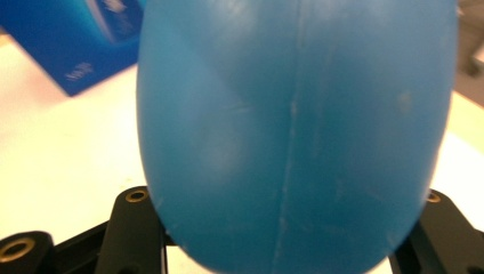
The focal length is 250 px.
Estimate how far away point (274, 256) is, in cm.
6.0
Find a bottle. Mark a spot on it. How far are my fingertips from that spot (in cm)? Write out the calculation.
Where the fingertips would meet: pixel (261, 151), depth ~ 11.2 cm
Bottle: pixel (291, 131), depth ~ 5.1 cm
Ahead = object depth - fingertip depth = 5.1 - 11.2 = -6.1 cm
Right of the fingertips ~ 0.1 cm
Down from the fingertips ~ -0.8 cm
Distance = sqrt(ahead**2 + right**2 + down**2) = sqrt((-6.1)**2 + 0.1**2 + (-0.8)**2) = 6.2 cm
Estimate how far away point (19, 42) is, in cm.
29.2
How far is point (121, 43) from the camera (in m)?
0.361
